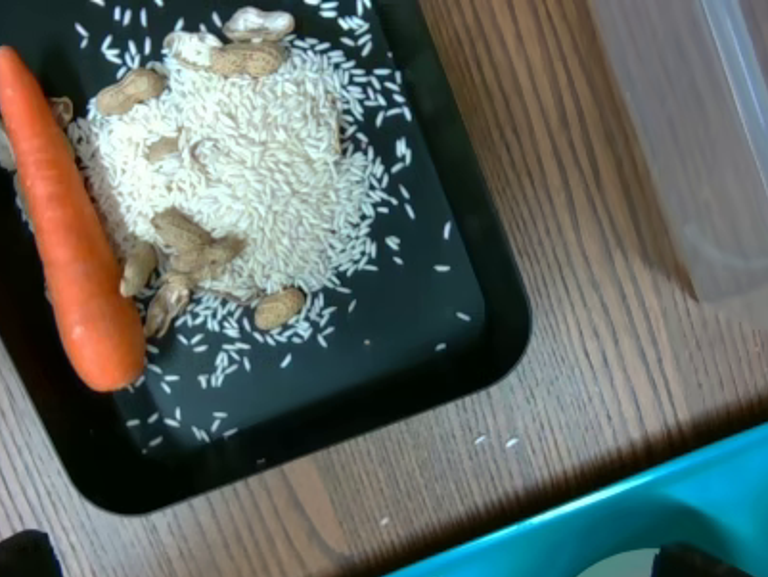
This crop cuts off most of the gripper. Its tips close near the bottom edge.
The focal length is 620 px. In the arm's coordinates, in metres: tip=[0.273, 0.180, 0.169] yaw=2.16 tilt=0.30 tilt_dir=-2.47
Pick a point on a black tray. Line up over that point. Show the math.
Black tray: at (364, 382)
Spot straight below the gripper: (363, 364)
Gap right in the picture ~ 0.001 m
Gap up in the picture ~ -0.008 m
Picture right, in the arm's axes = (cos(yaw), sin(yaw)) = (cos(2.16), sin(2.16)) = (-0.556, 0.831)
Picture up, in the arm's axes = (-sin(yaw), cos(yaw)) = (-0.831, -0.556)
Move = gap right * picture right + gap up * picture up = 0.001 * (-0.556, 0.831) + (-0.008) * (-0.831, -0.556) = (0.006, 0.005) m
New position = tip + move = (0.273, 0.180) + (0.006, 0.005) = (0.279, 0.185) m
Length of the move = sqrt(0.006**2 + 0.005**2) = 0.008 m
Lined up already (within 0.02 m)? 0.008 < 0.02, so yes
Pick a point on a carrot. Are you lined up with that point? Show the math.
Carrot: at (96, 315)
Spot straight below the gripper: (363, 364)
Gap right in the picture ~ -0.103 m
Gap up in the picture ~ 0.022 m
Picture right, in the arm's axes = (cos(yaw), sin(yaw)) = (cos(2.16), sin(2.16)) = (-0.556, 0.831)
Picture up, in the arm's axes = (-sin(yaw), cos(yaw)) = (-0.831, -0.556)
Move = gap right * picture right + gap up * picture up = -0.103 * (-0.556, 0.831) + 0.022 * (-0.831, -0.556) = (0.039, -0.098) m
New position = tip + move = (0.273, 0.180) + (0.039, -0.098) = (0.312, 0.082) m
Length of the move = sqrt(0.039**2 + (-0.098)**2) = 0.105 m
Lined up (within 0.02 m)? 0.105 >= 0.02, so no
